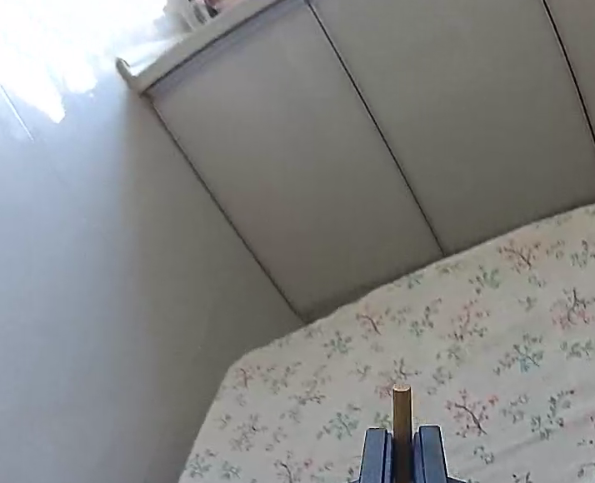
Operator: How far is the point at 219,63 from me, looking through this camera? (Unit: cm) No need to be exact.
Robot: 100 centimeters
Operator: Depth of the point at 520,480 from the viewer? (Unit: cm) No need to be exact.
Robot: 34 centimeters
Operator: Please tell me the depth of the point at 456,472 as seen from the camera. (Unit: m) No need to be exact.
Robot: 0.38 meters
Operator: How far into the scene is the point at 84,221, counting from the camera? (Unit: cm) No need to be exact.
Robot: 80 centimeters
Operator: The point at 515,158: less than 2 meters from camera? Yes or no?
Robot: Yes
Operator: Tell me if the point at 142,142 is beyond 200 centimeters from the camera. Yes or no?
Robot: No
